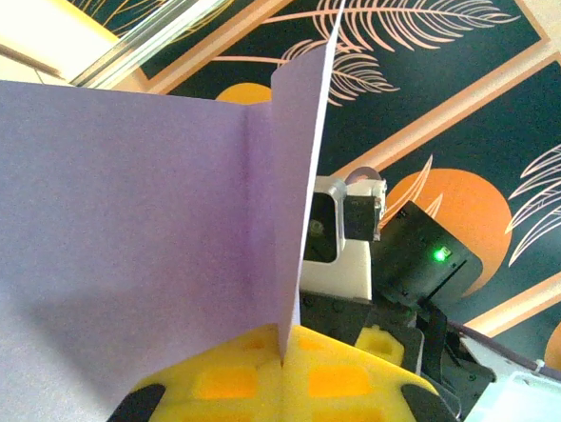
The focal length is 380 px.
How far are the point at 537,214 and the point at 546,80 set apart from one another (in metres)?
0.232

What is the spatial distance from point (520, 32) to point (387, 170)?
321 mm

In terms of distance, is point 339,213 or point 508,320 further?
point 508,320

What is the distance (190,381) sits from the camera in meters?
0.067

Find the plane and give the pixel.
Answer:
(112,224)

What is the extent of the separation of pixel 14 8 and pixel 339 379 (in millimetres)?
660

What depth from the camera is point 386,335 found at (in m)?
0.173

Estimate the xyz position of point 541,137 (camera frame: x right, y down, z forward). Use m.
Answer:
(0.454, -0.128, 0.658)

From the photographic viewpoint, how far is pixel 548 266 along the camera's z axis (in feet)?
2.243

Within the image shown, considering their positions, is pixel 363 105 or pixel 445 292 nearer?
pixel 445 292

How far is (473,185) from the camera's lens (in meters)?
0.676

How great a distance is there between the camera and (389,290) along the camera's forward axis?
255mm

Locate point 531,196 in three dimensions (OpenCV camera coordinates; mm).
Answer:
(445, -25, 670)

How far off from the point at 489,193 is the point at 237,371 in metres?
0.716

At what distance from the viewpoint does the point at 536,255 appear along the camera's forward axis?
0.682 meters

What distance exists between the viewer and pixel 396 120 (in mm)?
681

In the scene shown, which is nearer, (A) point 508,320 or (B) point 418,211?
(B) point 418,211

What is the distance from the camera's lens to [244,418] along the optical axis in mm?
58
